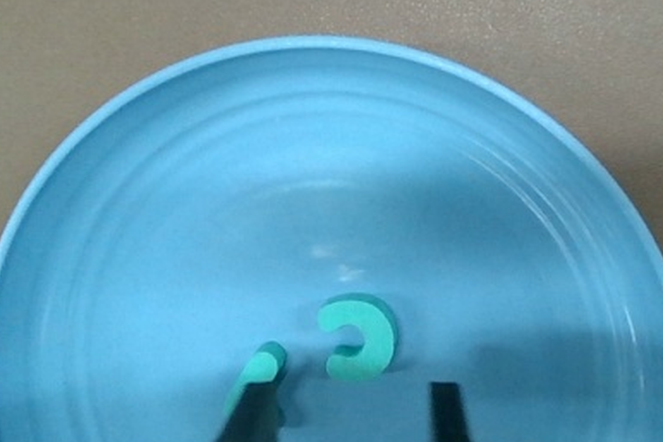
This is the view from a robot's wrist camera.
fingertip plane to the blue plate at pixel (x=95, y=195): 28 millimetres
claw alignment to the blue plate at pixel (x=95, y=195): left: 74 millimetres and up: 52 millimetres
